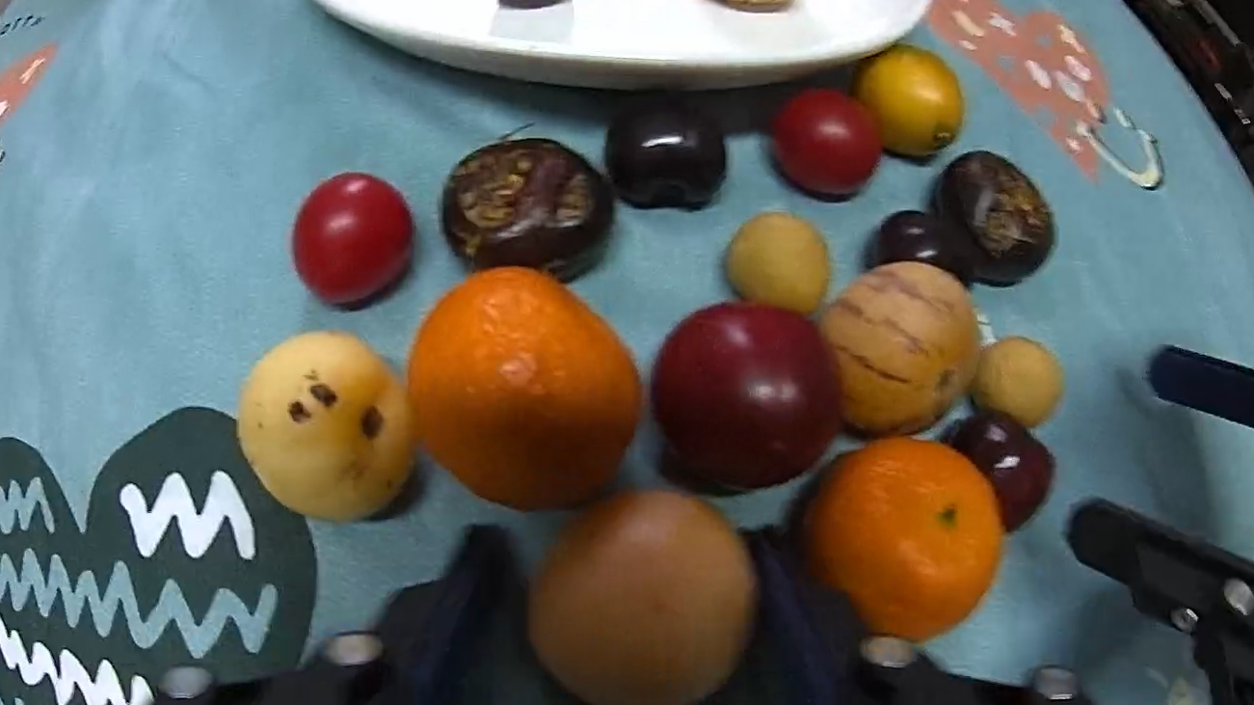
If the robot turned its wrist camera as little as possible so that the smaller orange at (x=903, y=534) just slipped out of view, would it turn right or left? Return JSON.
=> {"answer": "left"}
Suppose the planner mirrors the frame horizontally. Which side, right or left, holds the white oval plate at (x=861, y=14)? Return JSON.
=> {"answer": "left"}
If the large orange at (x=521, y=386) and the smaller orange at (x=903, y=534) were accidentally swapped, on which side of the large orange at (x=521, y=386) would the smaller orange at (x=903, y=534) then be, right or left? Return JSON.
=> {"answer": "left"}
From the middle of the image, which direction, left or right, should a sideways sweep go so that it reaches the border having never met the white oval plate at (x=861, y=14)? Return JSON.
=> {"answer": "left"}
